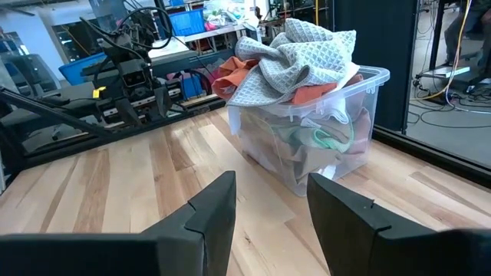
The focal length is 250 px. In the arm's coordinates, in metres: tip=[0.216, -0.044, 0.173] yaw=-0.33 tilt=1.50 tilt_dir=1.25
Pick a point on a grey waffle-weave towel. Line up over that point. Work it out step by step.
Grey waffle-weave towel: pixel (305, 57)
Spot straight below the gripper: below the image
Error right in the image ≈ 0.060 m
Error up in the image ≈ 0.213 m
Image right, in the arm's axes = (cos(yaw), sin(yaw)) = (cos(-0.33), sin(-0.33)) = (0.946, -0.324)
Image up, in the arm's axes = (-sin(yaw), cos(yaw)) = (0.324, 0.946)
Move = error right × image right + error up × image up = 0.060 × (0.946, -0.324) + 0.213 × (0.324, 0.946) = (0.126, 0.182) m
New position = tip + move = (0.216, -0.044) + (0.126, 0.182) = (0.342, 0.138) m
Length of the move = √(0.126² + 0.182²) = 0.221 m
Lined up before the move (within 0.02 m)? 0.221 ≥ 0.02, so no
